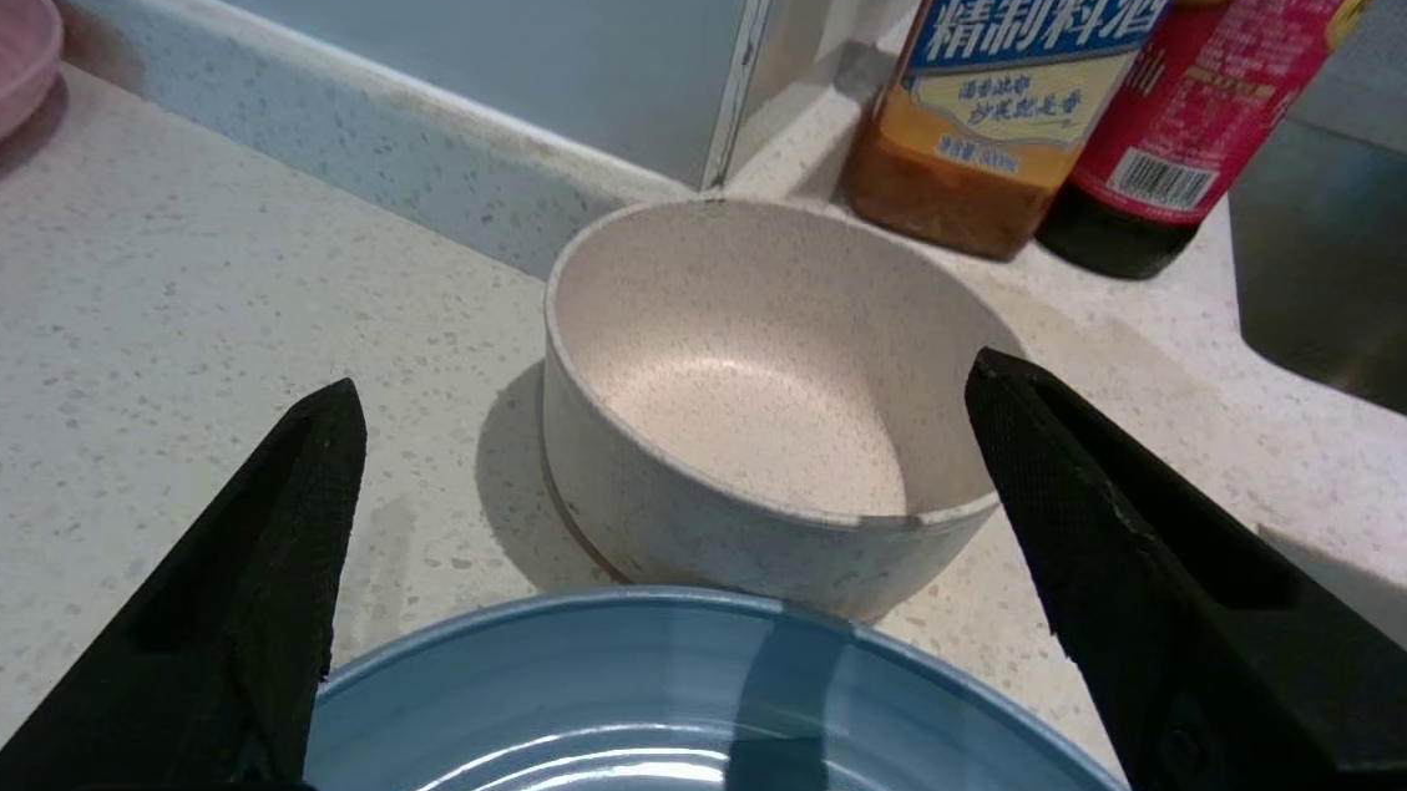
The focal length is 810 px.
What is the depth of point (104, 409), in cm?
20.6
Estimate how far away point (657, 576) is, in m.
0.169
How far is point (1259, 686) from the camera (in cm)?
7.3
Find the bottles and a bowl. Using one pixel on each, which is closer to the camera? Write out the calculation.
Bottles: pixel (1008, 99), depth ≈ 28.2 cm
Bowl: pixel (760, 407), depth ≈ 23.4 cm
Comparison: 23.4 < 28.2
Closer to the camera: bowl
